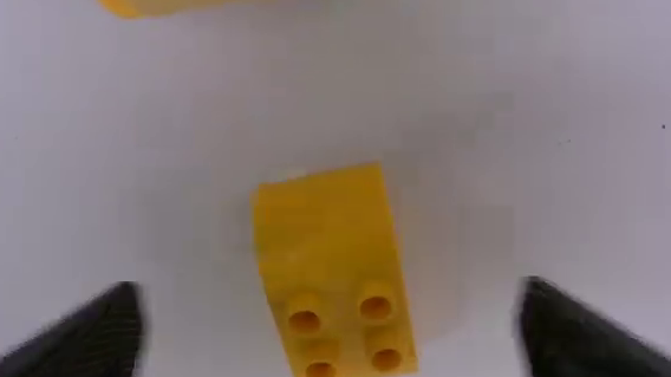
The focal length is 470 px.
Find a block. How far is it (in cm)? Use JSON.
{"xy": [329, 262], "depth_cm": 9.7}
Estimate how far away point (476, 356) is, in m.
0.14
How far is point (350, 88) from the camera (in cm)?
10.7
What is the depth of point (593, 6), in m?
0.10
